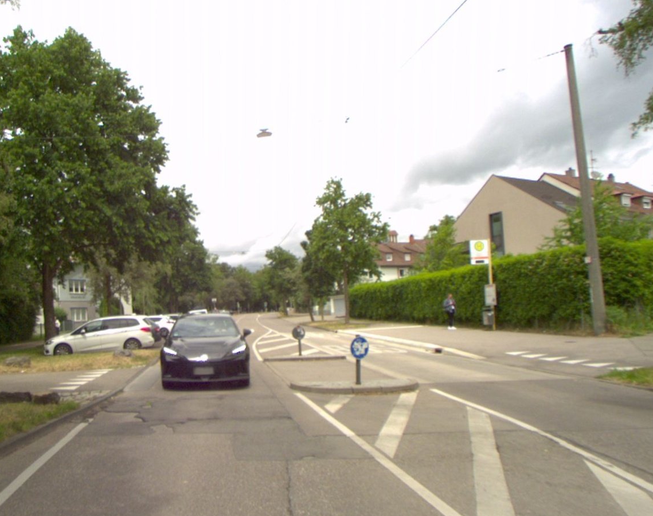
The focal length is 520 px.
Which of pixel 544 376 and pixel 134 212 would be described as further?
pixel 134 212

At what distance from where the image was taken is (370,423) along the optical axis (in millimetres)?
8620

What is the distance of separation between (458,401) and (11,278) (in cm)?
2645

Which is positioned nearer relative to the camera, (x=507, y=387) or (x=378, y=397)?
(x=378, y=397)

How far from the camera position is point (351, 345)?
89.7ft

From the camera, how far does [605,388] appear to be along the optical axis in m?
12.2

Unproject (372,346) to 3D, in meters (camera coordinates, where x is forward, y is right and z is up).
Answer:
(25.21, 1.84, -4.11)

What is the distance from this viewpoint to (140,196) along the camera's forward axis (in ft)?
69.8

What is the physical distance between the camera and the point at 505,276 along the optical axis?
24245mm

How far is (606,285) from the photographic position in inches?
771

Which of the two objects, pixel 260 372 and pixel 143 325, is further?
pixel 143 325

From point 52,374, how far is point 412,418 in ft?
33.3

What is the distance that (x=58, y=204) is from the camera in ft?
58.4

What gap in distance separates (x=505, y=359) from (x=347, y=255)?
63.8 ft

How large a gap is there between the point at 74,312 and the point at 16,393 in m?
52.3

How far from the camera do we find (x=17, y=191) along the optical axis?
701 inches

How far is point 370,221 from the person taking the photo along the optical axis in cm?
3719

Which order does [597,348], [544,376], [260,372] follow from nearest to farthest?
[544,376] < [260,372] < [597,348]

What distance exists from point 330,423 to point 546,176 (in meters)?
52.5

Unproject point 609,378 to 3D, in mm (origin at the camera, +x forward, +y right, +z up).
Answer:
(13280, 5928, -2737)

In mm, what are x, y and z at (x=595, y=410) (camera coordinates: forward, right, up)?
(10029, 4317, -2628)

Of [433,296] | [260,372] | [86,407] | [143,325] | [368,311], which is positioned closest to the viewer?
[86,407]

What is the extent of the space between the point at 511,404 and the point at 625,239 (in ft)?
92.4
